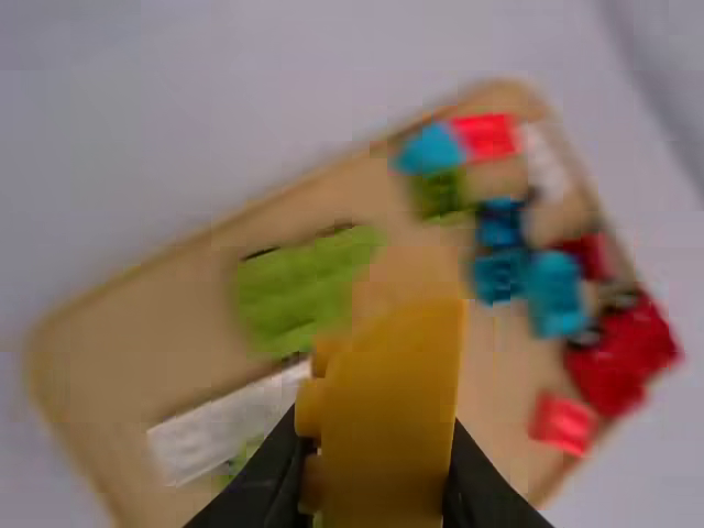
- What's the camera's distance to the yellow block seen at (391, 422)?
- 0.072 meters
- Work out which of pixel (469, 369) and pixel (74, 154) is closer to the camera.
- Pixel (74, 154)
- Which of these two is further from the camera: pixel (265, 59), pixel (68, 430)?
- Pixel (265, 59)
- The yellow block seen at (391, 422) to pixel (68, 430), how far?
- 0.231 meters
- So how far is pixel (74, 154) from pixel (415, 254)?
- 0.224 meters
- distance camera pixel (685, 42)
- 0.361 meters
- How far does the camera sit from pixel (415, 254)?
- 0.309 meters
